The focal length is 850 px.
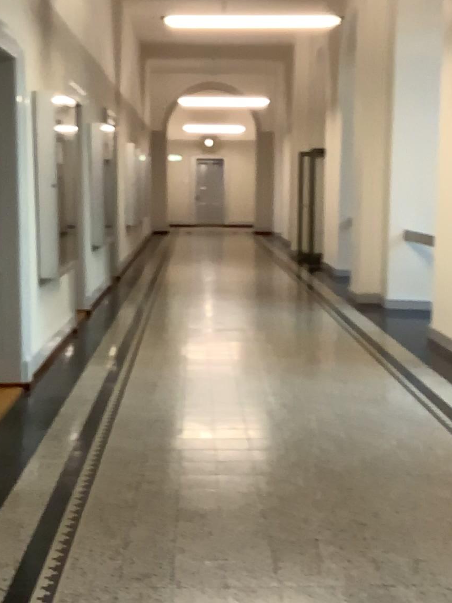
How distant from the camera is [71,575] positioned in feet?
10.6

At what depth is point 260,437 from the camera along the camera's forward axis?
4.93 metres

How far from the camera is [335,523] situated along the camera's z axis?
374cm

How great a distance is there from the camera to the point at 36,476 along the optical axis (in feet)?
14.0

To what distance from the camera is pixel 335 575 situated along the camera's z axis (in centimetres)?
326

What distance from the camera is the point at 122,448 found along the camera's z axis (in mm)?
4720
